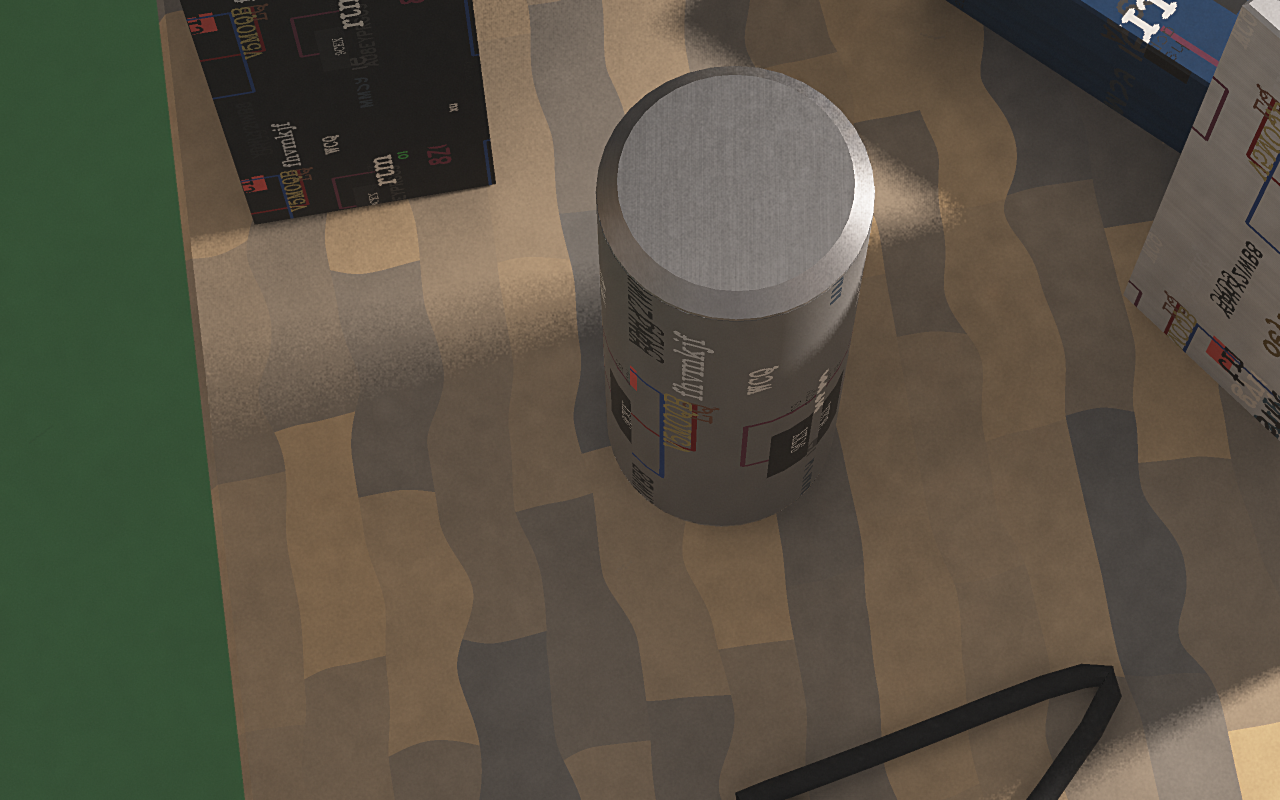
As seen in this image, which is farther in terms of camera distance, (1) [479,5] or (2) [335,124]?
(1) [479,5]

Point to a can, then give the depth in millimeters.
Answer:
(729, 288), 510 millimeters

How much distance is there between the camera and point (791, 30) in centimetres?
68.0

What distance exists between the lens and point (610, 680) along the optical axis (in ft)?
2.04

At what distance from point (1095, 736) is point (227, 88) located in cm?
23.9

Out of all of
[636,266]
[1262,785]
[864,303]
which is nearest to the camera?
[636,266]

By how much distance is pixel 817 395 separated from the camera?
571mm

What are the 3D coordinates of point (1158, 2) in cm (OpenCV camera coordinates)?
(12.1, -9.3, 64.0)

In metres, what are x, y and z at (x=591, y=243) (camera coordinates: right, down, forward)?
(-0.012, -0.038, 0.660)

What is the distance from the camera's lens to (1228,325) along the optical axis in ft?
2.03

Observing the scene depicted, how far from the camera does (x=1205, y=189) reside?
0.58 meters

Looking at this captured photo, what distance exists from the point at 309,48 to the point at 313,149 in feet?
0.16

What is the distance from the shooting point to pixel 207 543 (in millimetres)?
1604

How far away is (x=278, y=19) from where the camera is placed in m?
0.57

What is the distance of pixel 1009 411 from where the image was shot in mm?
644

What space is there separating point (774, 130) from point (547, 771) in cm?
17.0

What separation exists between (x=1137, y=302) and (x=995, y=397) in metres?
0.04

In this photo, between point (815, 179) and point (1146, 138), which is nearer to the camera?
point (815, 179)
